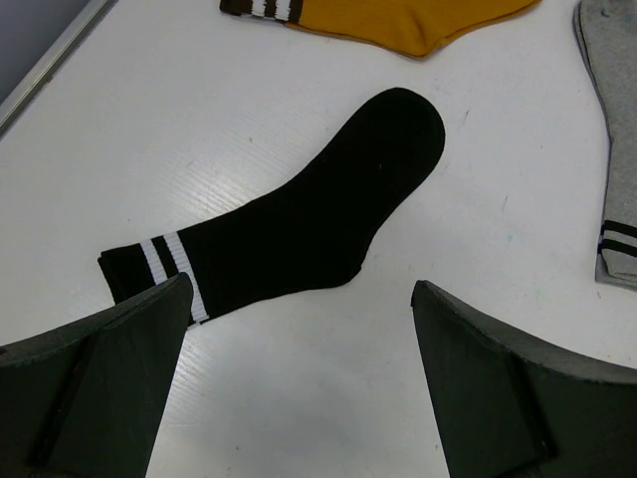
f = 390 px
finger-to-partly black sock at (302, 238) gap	6.5 inches
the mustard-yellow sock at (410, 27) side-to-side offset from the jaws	Right: 3.4 inches
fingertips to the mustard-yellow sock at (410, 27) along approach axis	11.4 inches
